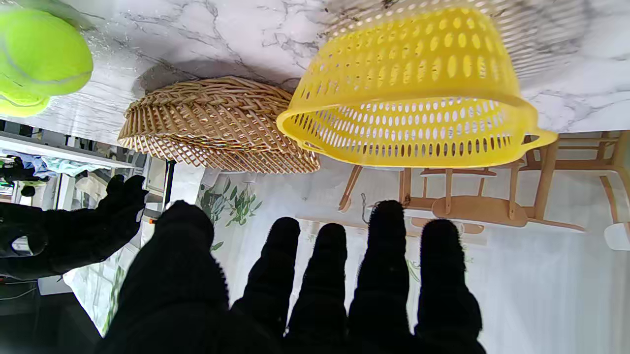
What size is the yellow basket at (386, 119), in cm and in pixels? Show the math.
Actual size ≈ 13.8 cm
Edge pixels: (277, 121), (516, 79)
Size in pixels = √((516 - 277)² + (121 - 79)²) = 243 px
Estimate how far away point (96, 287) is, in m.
1.88
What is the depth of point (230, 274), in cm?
93.1
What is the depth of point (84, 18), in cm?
21.4
